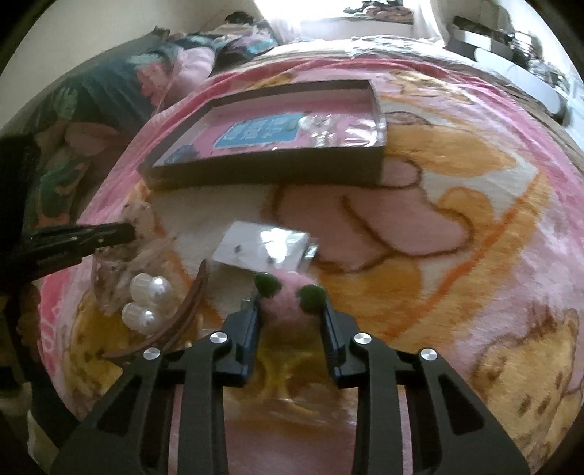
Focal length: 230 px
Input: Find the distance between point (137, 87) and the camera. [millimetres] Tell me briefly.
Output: Along the camera's viewing axis, point (137, 87) is 359 mm out.
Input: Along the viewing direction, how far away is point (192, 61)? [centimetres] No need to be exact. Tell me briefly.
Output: From the viewpoint of this photo, point (192, 61) is 59 cm away.
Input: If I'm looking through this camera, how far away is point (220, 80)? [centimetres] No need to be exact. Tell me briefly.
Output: Seen from the camera, point (220, 80) lies at a depth of 53 cm.
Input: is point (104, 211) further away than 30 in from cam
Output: no
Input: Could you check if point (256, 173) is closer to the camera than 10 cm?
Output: no
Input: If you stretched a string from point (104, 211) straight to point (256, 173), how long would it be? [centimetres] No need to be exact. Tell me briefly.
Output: Straight-line distance, point (104, 211) to point (256, 173): 31 cm.
